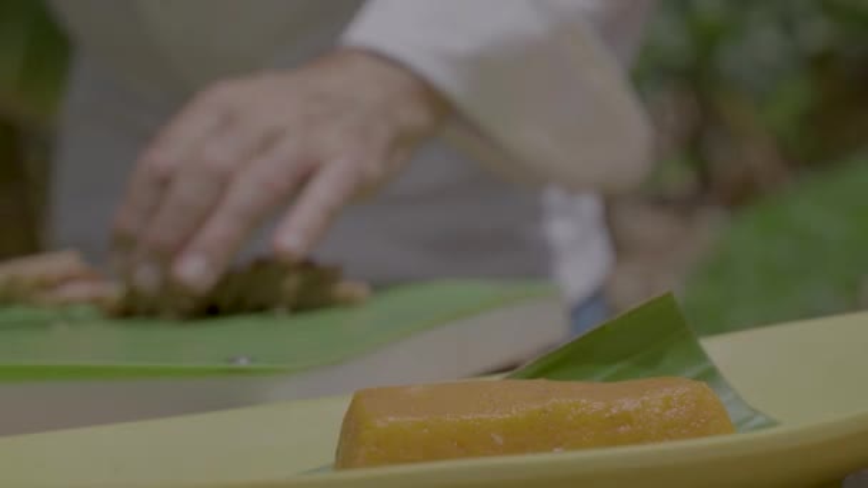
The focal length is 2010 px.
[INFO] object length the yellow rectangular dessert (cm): 10.6
